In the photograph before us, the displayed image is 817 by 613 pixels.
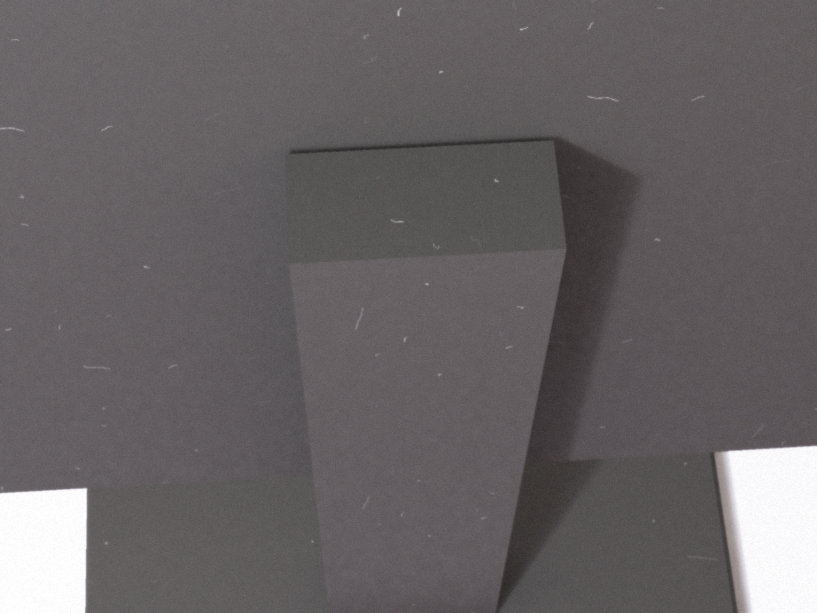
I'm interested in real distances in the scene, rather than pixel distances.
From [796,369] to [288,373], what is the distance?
0.139 meters

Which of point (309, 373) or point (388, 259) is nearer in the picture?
point (388, 259)

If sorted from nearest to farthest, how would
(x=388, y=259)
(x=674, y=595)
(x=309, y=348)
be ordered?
(x=388, y=259) < (x=309, y=348) < (x=674, y=595)

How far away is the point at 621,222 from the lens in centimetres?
40.0

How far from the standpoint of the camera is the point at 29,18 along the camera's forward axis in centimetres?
31.5

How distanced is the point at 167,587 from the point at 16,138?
10.99 inches

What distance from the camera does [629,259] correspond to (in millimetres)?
418

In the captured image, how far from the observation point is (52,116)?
34.5cm

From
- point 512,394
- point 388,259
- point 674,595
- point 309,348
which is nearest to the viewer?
point 388,259

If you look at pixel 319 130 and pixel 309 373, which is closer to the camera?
pixel 319 130

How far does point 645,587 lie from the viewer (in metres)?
0.600

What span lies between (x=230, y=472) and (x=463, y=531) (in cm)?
7.3

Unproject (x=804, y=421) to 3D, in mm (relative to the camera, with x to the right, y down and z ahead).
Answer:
(116, 34, 521)

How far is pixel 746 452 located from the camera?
63.2cm

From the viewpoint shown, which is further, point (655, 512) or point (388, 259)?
point (655, 512)

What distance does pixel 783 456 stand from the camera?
24.88 inches

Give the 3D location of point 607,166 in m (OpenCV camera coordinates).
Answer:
(0.042, -0.030, 0.377)

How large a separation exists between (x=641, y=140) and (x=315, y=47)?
7.7 cm

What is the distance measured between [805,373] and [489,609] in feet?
0.496

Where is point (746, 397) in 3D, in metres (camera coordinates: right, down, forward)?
(0.096, 0.026, 0.502)

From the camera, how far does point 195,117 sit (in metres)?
0.348

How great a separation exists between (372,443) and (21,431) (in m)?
0.109

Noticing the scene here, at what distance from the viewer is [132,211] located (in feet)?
1.249
